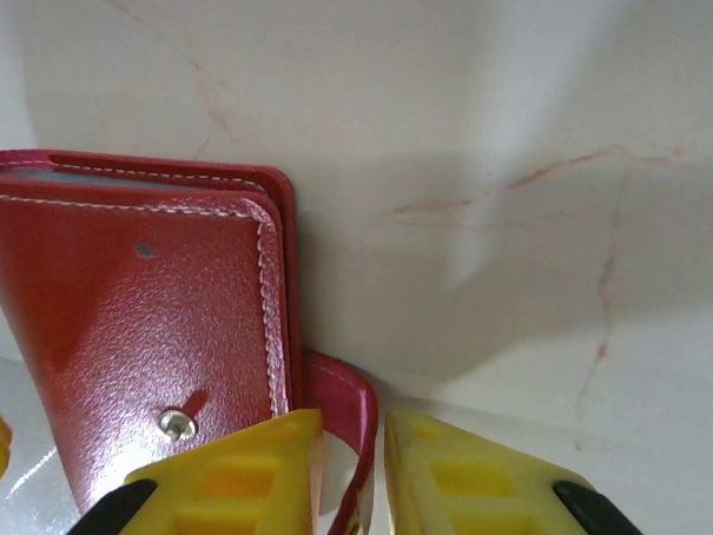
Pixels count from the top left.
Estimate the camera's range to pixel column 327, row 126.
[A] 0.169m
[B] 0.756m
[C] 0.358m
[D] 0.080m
[D] 0.080m
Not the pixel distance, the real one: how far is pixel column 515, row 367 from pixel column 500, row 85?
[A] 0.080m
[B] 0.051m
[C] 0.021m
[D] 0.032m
[B] 0.051m
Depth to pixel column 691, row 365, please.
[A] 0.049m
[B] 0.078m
[B] 0.078m
